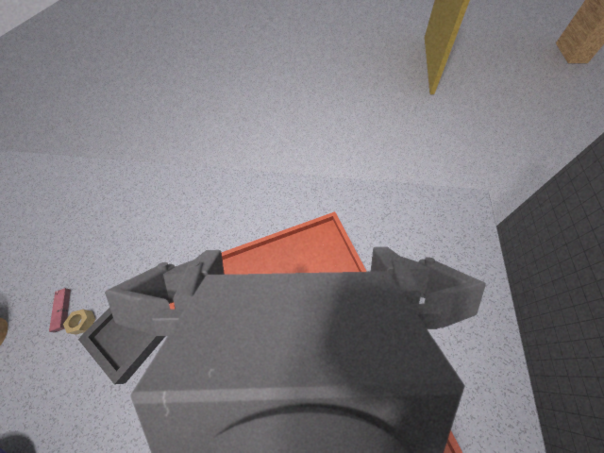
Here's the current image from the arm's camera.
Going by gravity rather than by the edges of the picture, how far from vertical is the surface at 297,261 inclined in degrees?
90
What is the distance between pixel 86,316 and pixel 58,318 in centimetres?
4
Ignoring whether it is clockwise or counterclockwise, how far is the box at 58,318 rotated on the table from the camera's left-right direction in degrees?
69
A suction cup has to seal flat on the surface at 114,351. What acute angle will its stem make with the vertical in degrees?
0
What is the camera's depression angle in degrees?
59
